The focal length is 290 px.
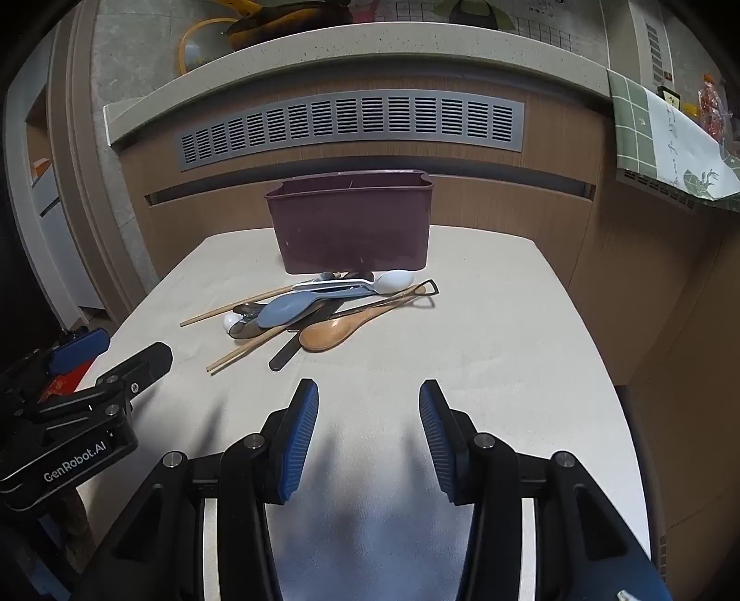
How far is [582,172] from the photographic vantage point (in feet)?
1.049

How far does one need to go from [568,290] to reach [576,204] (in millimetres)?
176

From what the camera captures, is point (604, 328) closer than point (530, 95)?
No

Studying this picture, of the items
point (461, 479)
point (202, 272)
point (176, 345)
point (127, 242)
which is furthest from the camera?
point (127, 242)

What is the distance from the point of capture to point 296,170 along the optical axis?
1.358ft

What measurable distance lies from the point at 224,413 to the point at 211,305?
0.539 ft

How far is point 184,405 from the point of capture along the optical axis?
0.204 m

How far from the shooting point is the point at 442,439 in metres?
0.082

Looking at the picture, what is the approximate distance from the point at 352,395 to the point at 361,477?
6.6 centimetres

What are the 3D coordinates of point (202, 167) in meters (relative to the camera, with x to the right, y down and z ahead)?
(-0.304, -0.268, 0.409)

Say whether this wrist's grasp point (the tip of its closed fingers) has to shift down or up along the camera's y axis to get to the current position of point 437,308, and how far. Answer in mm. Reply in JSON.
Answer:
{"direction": "up", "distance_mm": 42}

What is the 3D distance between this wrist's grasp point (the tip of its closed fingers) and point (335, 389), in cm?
9.5

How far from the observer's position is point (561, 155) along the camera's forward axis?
31.4 centimetres

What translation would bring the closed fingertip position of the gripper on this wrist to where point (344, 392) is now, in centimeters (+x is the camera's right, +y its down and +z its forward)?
(-1.9, 2.5, 8.5)

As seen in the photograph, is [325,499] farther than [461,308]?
No

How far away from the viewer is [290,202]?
287 mm

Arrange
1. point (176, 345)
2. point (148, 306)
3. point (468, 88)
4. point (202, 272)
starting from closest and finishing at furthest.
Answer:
point (176, 345), point (468, 88), point (148, 306), point (202, 272)

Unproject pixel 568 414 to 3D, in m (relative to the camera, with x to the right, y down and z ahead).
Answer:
(0.160, 0.081, 0.176)

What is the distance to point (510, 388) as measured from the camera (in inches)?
8.05

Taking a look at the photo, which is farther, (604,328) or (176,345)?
(604,328)

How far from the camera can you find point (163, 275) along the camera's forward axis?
0.589 m

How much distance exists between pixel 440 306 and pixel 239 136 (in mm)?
415

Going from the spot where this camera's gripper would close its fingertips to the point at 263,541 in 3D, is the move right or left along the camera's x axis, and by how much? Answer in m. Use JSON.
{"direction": "left", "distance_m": 0.024}

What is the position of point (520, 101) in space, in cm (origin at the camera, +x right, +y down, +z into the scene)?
(21.9, -30.6, 28.1)

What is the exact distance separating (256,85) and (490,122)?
36.0 centimetres

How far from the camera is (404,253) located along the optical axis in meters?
0.326

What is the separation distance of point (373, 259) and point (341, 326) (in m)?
0.108
